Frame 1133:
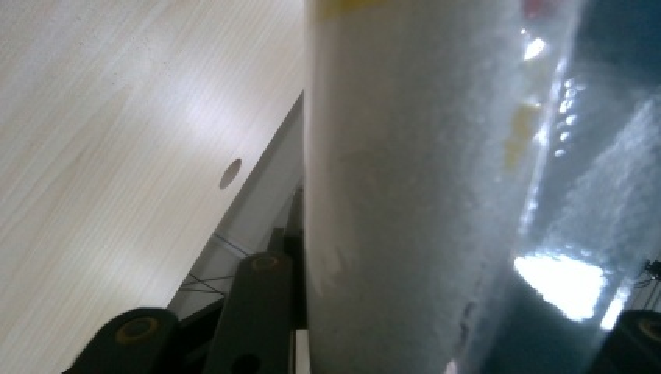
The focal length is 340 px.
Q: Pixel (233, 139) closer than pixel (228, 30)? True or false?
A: False
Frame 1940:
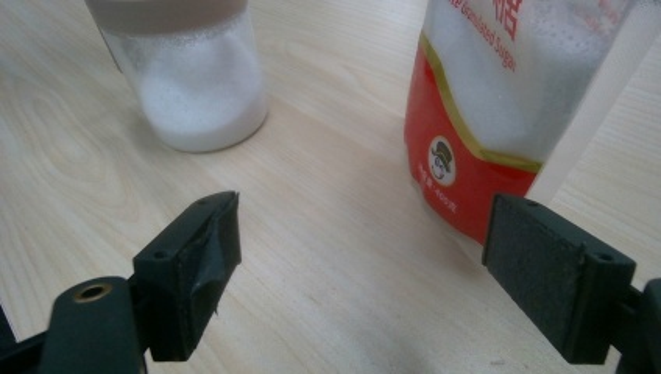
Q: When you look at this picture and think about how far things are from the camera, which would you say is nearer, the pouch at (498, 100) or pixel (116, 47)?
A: The pouch at (498, 100)
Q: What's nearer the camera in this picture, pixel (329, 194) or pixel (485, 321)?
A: Pixel (485, 321)
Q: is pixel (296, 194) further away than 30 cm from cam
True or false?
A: False
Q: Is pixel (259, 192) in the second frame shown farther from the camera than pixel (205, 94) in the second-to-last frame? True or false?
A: False
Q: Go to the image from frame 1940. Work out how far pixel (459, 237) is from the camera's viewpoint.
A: About 17 cm
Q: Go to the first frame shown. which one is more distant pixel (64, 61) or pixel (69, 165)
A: Pixel (69, 165)
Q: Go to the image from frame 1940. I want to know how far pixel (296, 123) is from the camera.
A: About 23 cm
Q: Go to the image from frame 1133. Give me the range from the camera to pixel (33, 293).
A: About 21 cm
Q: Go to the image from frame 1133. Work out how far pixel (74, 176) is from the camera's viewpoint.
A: About 19 cm
